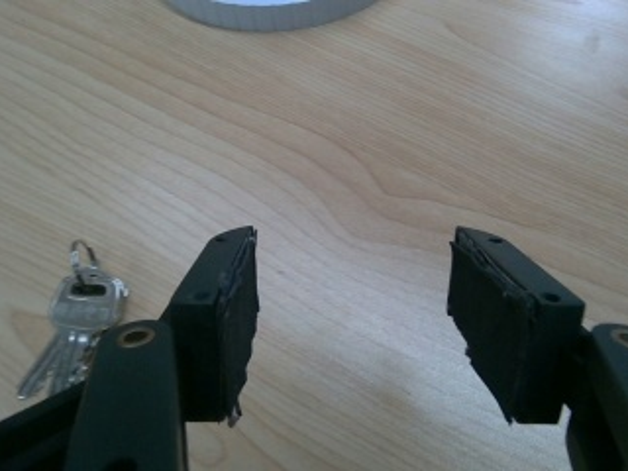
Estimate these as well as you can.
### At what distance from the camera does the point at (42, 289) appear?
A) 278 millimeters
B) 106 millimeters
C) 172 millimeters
C

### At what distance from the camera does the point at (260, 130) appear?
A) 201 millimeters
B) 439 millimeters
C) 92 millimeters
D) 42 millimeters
A

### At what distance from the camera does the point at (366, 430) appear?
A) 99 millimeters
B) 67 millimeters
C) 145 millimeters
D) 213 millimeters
C

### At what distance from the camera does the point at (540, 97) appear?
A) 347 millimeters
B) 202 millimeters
B

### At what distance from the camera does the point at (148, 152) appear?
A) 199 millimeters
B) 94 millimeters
A

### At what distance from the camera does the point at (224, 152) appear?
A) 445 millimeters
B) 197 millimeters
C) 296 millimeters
B

